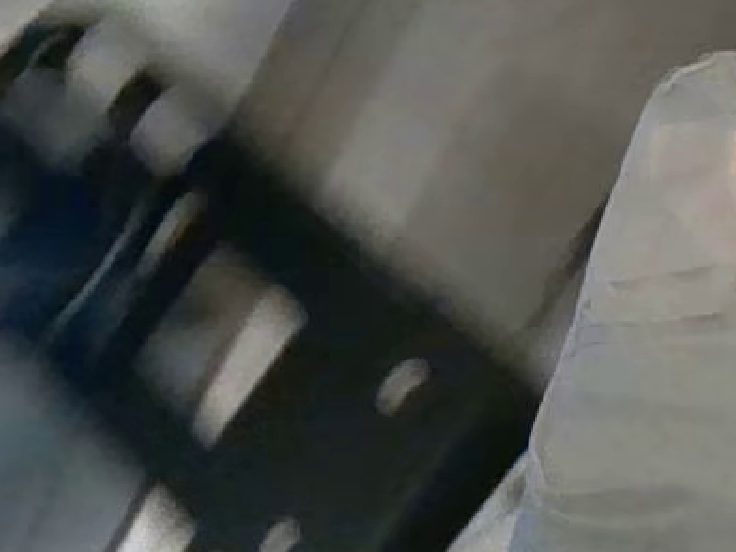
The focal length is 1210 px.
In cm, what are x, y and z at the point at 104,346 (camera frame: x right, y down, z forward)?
(-11.1, 2.9, 57.1)

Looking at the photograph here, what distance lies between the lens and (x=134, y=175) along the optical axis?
1.746 feet

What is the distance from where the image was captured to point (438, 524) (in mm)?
490

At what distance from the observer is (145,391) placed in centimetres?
56.5

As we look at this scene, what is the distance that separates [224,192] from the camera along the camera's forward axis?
537 mm

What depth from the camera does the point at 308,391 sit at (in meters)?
0.521

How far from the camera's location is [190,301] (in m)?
0.550

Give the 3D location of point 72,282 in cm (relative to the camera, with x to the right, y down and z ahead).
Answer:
(-11.6, 0.1, 53.2)

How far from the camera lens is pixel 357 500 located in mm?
512

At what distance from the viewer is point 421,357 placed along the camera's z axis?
49.4 centimetres

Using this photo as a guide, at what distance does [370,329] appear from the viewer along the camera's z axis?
19.86 inches

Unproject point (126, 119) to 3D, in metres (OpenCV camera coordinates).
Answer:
(-0.098, -0.067, 0.536)
